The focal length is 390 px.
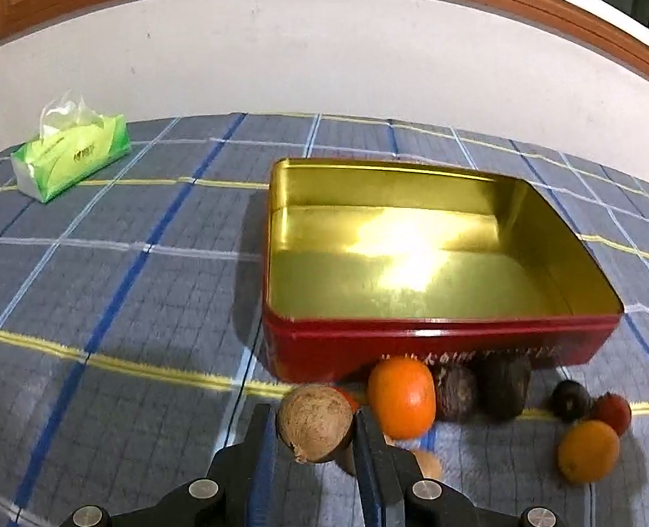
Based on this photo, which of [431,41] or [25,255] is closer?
[25,255]

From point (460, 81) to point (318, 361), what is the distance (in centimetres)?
63.1

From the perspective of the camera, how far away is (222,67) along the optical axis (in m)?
0.607

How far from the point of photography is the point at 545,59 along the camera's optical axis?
1.867 feet

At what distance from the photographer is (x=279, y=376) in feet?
0.670

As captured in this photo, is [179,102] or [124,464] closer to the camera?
[124,464]

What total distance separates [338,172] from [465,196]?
0.121 meters

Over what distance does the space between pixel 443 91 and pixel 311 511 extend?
686mm

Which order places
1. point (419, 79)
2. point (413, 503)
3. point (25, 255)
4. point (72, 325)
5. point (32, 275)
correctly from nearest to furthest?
point (413, 503) → point (72, 325) → point (32, 275) → point (25, 255) → point (419, 79)

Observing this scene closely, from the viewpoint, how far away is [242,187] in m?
0.366

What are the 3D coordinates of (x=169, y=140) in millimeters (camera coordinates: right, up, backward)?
(-200, 168, -461)

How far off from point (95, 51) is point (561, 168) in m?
0.837

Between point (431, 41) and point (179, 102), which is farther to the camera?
point (179, 102)

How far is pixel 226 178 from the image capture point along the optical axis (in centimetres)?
37.9

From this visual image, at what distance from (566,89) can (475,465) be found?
75.0cm

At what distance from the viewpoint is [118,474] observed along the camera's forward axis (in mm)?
152

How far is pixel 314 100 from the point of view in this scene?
2.136ft

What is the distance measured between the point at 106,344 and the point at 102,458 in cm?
7.9

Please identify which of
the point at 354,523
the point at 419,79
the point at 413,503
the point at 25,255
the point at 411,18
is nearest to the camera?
the point at 413,503

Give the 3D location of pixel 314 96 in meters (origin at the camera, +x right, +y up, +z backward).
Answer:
(-0.016, 0.303, -0.647)

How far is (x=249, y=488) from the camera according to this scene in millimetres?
73

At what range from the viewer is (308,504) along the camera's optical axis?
6.01 inches

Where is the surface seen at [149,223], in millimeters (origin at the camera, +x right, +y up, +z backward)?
(-154, 39, -315)
